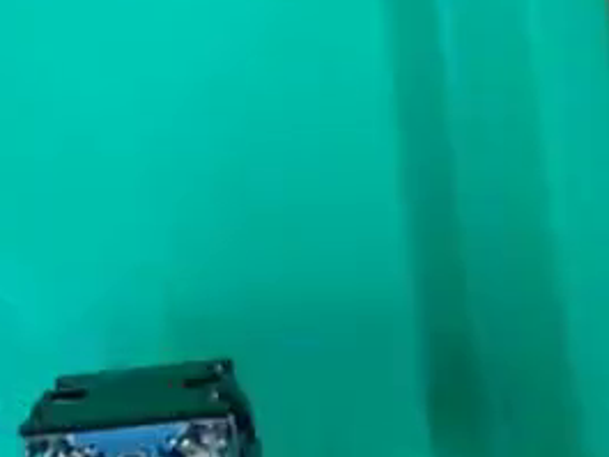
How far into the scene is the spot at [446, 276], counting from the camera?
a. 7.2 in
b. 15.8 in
a. 7.2 in

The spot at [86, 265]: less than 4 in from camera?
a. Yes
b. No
b. No

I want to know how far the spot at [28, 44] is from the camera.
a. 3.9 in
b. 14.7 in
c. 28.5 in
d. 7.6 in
d. 7.6 in

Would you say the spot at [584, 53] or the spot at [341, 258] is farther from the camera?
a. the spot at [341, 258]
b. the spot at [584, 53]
a. the spot at [341, 258]

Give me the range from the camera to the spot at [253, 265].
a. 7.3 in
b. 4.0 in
a. 7.3 in

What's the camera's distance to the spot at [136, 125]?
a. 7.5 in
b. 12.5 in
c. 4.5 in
a. 7.5 in

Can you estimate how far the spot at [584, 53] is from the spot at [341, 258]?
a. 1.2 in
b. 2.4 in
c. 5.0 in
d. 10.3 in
b. 2.4 in

